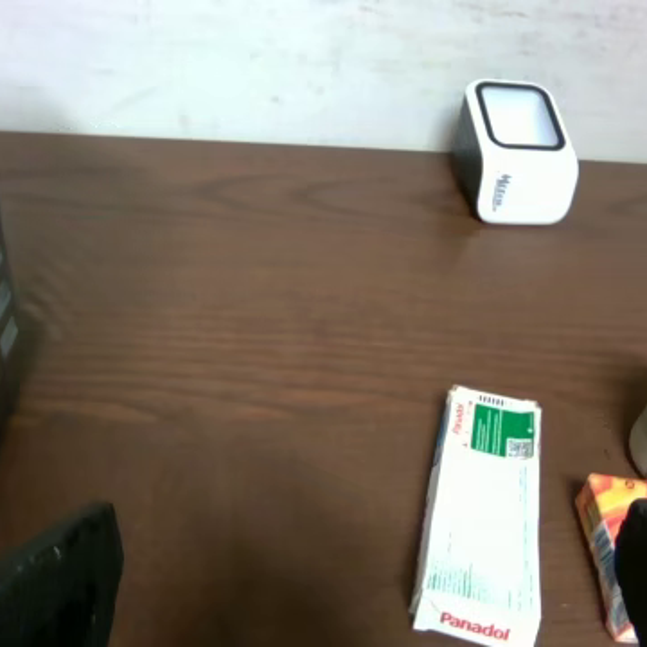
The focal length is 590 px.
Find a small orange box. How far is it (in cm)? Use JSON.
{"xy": [610, 493], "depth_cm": 28.7}
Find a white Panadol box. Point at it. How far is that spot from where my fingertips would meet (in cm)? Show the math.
Where the fingertips would meet: pixel (363, 531), depth ≈ 9.5 cm
White Panadol box: pixel (478, 572), depth ≈ 25.5 cm
Forward = object depth − fingertip depth = 25.5 − 9.5 = 16.0 cm
Right of the fingertips ≈ 4.9 cm
Down from the fingertips ≈ 7.5 cm
Total distance = √(forward² + right² + down²) = √(16.0² + 4.9² + 7.5²) = 18.3 cm
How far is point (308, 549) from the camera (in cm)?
28.0
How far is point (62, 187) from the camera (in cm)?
49.3
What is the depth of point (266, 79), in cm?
55.9
